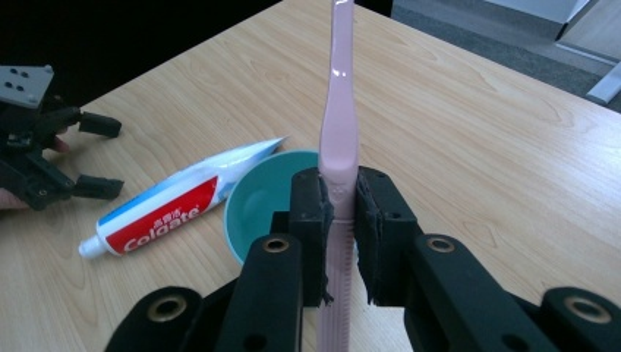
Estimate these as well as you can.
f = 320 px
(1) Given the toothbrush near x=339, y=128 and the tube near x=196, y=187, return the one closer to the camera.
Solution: The toothbrush
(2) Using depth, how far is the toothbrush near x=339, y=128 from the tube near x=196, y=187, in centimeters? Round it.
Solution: Roughly 23cm
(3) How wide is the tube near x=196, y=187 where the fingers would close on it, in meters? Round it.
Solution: Roughly 0.04m
